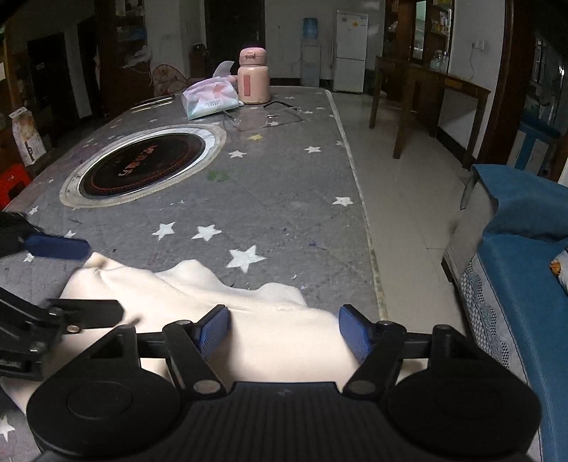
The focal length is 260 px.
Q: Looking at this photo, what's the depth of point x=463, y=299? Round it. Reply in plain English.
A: From the viewpoint of this photo, point x=463, y=299 is 83 centimeters away.
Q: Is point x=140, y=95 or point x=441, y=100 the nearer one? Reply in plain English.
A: Between point x=140, y=95 and point x=441, y=100, the lens is nearest to point x=441, y=100.
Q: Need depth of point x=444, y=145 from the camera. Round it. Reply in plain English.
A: In camera coordinates, point x=444, y=145 has a depth of 222 centimeters.
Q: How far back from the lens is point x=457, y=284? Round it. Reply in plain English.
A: The image puts point x=457, y=284 at a depth of 93 centimeters.
